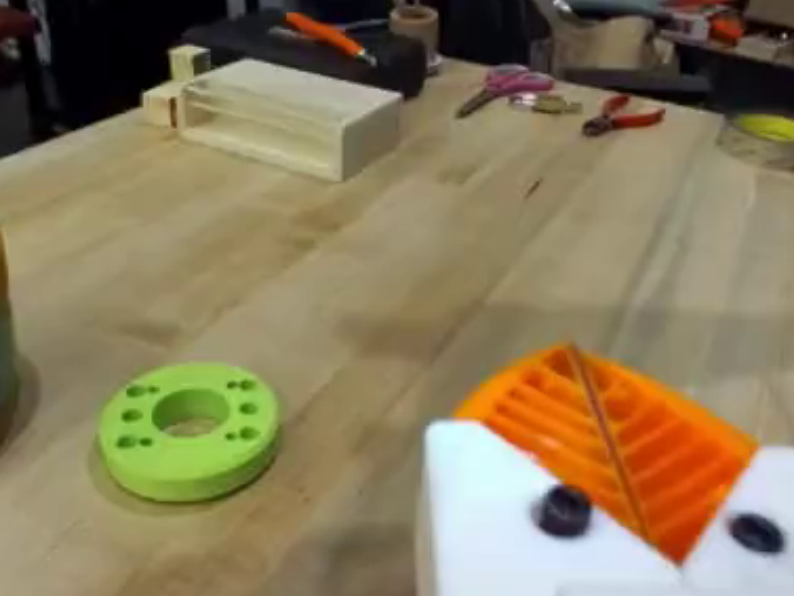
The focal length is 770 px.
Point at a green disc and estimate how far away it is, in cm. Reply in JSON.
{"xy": [188, 436], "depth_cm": 39.4}
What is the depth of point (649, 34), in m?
1.679
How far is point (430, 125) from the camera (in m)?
0.813
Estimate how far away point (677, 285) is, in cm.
56.4
